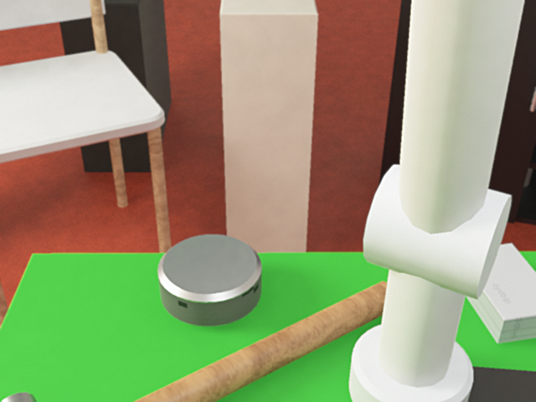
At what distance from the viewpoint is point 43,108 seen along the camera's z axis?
4.640 ft

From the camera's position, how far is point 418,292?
0.401 m

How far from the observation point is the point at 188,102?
8.158 feet

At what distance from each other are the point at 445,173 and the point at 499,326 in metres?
0.227

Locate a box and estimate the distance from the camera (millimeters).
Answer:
(508, 297), 532 millimeters

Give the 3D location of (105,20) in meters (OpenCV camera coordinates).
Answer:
(-0.436, -0.484, 1.805)

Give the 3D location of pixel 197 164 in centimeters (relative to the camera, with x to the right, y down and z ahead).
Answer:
(-22.3, -11.5, 212.1)

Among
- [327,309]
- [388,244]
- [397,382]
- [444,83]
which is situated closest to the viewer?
[444,83]

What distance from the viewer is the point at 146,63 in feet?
6.261

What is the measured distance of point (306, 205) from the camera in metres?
1.598

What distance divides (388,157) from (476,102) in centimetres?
158.7

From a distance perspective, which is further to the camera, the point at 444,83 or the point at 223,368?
the point at 223,368

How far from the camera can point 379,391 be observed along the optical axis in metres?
0.443

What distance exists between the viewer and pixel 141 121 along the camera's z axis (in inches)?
54.10

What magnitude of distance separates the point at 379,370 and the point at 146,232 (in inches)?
56.18

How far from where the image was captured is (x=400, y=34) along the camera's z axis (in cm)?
168.2

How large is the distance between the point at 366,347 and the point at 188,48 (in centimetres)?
259.8

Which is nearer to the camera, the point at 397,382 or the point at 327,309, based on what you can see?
the point at 397,382
